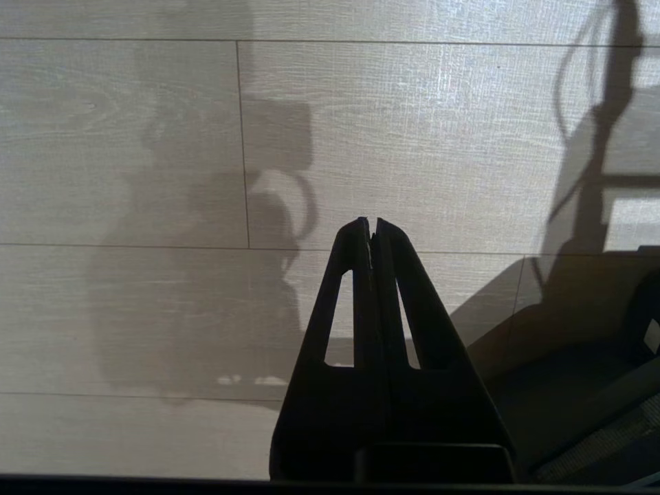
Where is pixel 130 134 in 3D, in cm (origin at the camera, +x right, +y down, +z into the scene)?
(-18.8, -10.7, 42.2)

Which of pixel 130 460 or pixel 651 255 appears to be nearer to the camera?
pixel 651 255

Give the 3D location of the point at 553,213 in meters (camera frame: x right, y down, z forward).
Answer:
(0.221, -0.034, 0.439)

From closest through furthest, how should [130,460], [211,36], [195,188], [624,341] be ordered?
[211,36], [195,188], [624,341], [130,460]

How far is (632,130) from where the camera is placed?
1.335 feet

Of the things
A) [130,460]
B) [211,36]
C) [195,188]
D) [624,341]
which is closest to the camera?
[211,36]

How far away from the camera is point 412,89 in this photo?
0.40m

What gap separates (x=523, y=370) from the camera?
488mm

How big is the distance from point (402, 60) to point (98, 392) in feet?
1.66

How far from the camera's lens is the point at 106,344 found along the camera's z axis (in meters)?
0.51

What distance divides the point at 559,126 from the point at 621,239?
138 mm

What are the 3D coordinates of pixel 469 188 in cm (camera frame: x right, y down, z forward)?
(13.6, -5.8, 43.1)

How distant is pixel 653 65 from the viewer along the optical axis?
385 millimetres

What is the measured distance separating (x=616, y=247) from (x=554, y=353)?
133mm

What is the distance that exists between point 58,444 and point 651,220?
73.7 cm

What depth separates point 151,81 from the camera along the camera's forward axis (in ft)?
1.32

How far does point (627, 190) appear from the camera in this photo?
42.7cm

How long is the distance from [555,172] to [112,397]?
0.55 metres

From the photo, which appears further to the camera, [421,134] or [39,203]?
[39,203]

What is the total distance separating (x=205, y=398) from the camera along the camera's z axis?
1.756 ft

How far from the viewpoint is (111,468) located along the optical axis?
22.89 inches

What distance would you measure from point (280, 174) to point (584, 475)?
0.34 meters

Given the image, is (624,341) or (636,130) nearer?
(636,130)
